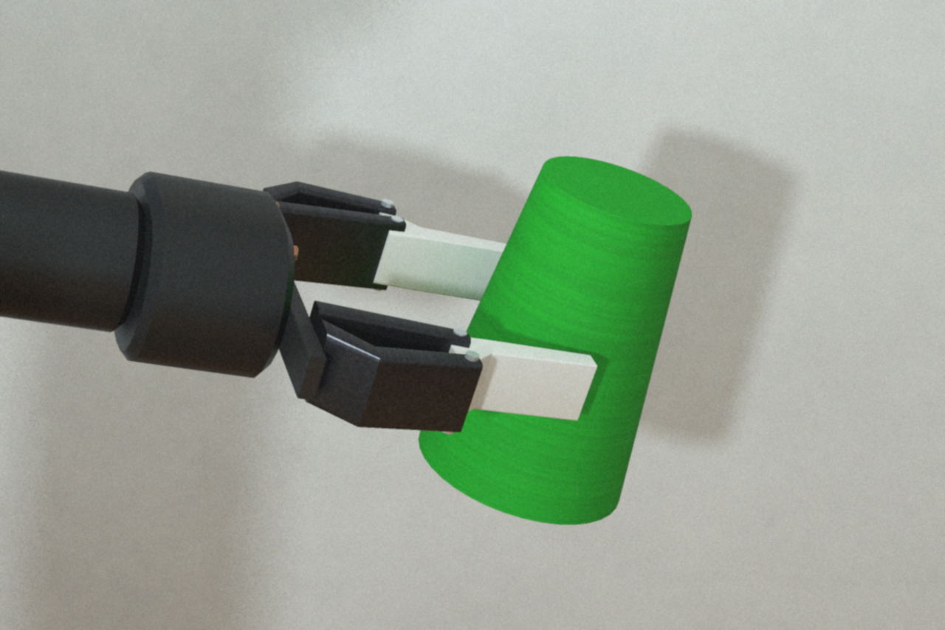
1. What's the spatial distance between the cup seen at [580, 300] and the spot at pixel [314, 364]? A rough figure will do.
Around 104 millimetres
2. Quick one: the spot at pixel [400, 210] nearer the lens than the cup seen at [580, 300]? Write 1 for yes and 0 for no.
0
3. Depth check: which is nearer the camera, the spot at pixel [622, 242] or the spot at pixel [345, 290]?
The spot at pixel [622, 242]
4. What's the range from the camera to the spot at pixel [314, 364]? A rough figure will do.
Around 585 millimetres
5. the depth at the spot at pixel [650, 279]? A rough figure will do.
Around 645 millimetres
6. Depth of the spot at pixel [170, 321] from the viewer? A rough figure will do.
Around 595 millimetres
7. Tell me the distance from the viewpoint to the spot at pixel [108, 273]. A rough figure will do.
Around 597 millimetres
